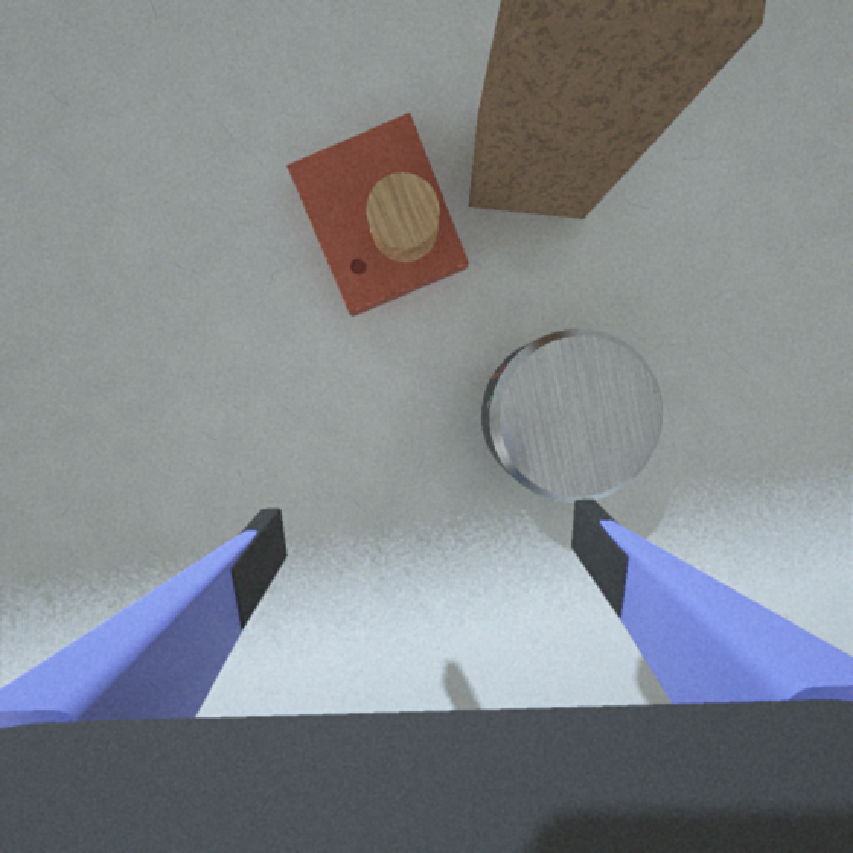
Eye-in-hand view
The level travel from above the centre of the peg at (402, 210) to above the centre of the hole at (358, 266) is 3.1 cm.
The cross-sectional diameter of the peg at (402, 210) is 3.4 cm.
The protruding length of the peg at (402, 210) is 1.8 cm.
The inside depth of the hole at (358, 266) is 0.6 cm.
